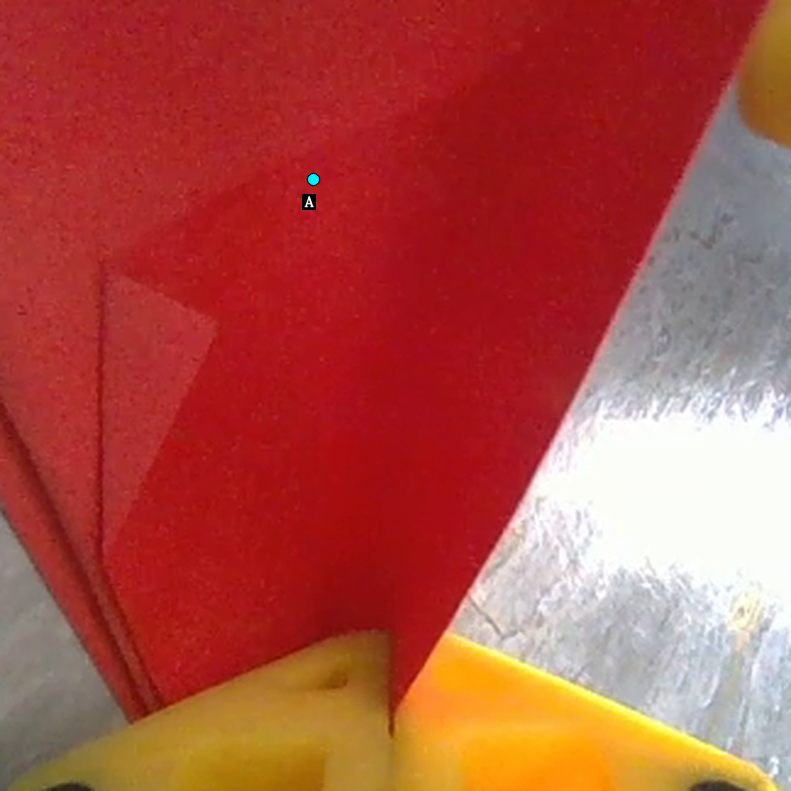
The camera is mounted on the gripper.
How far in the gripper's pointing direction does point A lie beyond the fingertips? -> Point A is 0.006 m ahead.
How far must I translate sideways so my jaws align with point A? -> Something like 0.006 m left.
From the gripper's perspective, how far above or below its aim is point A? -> Around 0.049 m up, I think.
